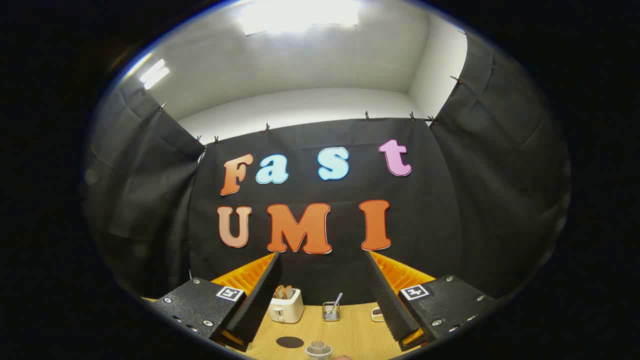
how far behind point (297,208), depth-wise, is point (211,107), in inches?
51.3
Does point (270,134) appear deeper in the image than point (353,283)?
Yep
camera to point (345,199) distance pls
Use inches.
30.9
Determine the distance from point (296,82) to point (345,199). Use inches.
88.7
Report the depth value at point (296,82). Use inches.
76.8
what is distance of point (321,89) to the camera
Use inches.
83.4
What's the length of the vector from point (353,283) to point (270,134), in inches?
45.5
